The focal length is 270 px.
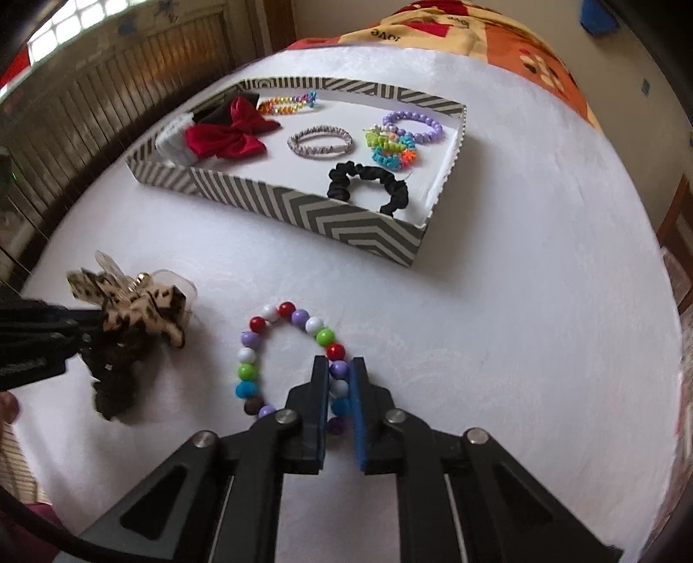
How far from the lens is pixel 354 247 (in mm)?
167

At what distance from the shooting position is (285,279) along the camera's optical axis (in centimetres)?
15.9

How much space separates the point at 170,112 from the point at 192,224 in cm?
49.7

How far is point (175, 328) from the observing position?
4.96 inches

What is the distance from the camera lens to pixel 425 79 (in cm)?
25.9

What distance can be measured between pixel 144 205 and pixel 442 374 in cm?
29.9

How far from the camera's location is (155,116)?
382mm

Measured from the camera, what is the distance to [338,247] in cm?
16.8

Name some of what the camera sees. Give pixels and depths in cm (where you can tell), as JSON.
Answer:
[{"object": "striped box", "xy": [312, 211], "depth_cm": 15.3}, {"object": "multicoloured bead bracelet", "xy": [257, 341]}, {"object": "black scrunchie", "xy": [369, 182], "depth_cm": 19.5}]

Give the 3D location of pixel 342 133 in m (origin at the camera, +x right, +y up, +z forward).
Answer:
(0.008, 0.159, 0.224)

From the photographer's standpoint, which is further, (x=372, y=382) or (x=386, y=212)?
(x=386, y=212)

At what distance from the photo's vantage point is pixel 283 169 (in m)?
0.212

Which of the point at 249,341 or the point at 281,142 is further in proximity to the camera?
the point at 281,142

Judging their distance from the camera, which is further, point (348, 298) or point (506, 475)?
point (348, 298)

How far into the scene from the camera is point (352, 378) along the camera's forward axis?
0.351 ft

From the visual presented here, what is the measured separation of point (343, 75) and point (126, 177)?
339mm

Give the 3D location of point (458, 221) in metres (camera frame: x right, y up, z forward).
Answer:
(0.092, 0.055, 0.176)

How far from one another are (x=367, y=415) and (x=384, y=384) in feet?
0.162
